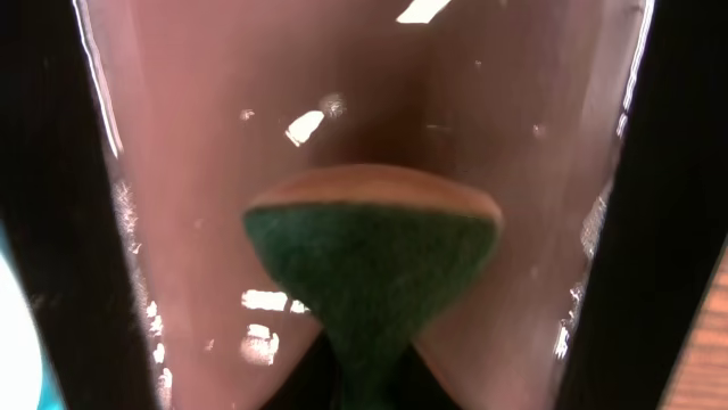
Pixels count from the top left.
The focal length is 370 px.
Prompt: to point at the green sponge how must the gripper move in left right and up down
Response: That's 0.003m right and 0.032m up.

